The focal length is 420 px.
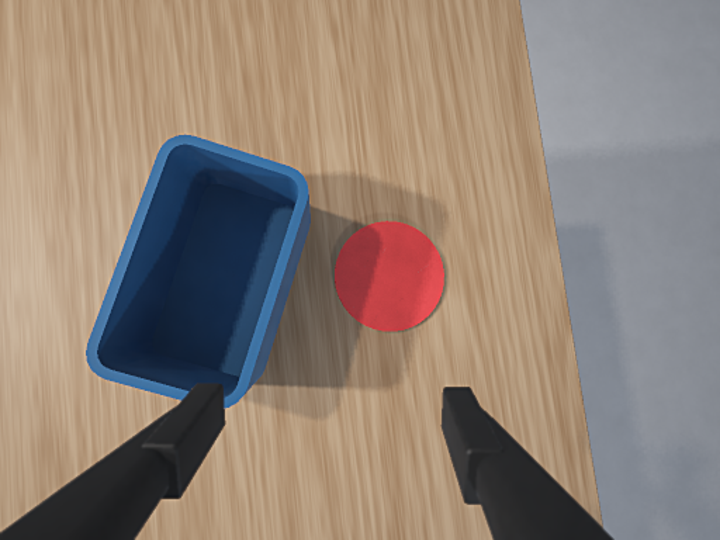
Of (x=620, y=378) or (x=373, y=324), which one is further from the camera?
(x=620, y=378)

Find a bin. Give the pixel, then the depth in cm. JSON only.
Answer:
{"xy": [203, 272], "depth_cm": 34.3}

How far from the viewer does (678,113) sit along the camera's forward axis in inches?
58.05

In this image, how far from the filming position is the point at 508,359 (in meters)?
0.364

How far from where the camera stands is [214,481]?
1.087 feet

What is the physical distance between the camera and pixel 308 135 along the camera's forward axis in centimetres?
36.6

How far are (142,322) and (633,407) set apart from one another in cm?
152.5

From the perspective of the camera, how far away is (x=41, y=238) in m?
0.336

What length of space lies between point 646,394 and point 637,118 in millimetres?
925

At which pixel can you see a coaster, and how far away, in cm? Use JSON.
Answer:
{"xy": [388, 276], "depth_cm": 35.6}

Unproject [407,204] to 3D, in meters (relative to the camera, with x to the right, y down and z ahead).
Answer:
(0.041, -0.057, 0.368)

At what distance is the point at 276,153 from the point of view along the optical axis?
0.361 m

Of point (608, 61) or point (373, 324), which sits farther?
point (608, 61)

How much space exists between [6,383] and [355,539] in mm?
296

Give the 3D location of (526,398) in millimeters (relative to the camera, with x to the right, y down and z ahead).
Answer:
(142, 110, 362)

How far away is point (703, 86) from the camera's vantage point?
1.495 m

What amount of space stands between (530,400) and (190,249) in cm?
31.1

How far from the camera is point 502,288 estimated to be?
36.9cm

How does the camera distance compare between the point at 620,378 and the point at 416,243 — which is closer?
the point at 416,243
